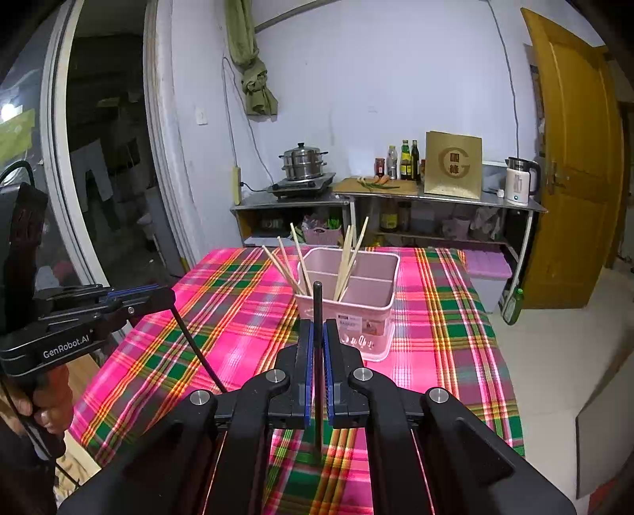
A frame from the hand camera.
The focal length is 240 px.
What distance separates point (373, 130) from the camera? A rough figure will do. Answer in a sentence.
The camera is 1.4 m from point (373, 130).
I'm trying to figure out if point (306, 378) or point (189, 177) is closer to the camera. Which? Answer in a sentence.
Point (306, 378) is nearer the lens.
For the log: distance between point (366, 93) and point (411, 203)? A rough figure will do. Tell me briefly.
Just about 0.8 m.
